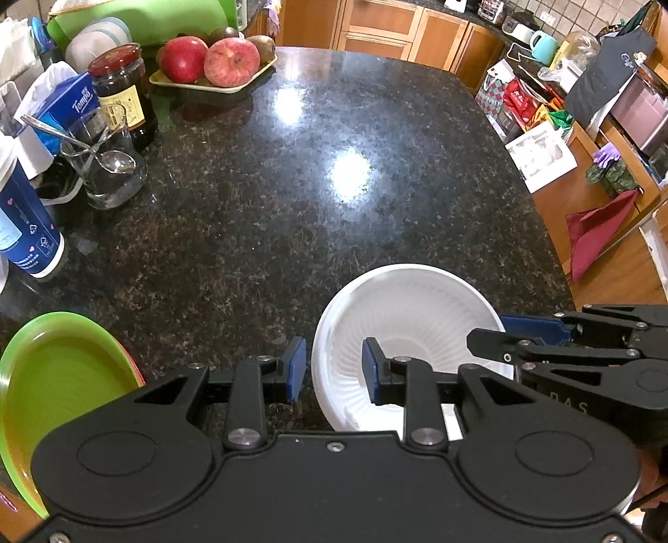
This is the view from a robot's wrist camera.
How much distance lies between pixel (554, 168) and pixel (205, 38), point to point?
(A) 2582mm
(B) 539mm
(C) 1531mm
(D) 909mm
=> C
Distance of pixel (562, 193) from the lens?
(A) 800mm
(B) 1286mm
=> B
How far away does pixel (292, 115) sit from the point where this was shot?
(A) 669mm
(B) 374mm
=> B
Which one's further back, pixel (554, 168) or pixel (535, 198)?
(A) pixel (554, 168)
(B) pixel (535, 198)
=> B
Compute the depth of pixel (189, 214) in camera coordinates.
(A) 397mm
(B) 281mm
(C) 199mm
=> B
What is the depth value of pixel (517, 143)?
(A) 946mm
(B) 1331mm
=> B
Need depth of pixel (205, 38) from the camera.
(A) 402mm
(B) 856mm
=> A
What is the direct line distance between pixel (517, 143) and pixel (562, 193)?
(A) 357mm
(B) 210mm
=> A
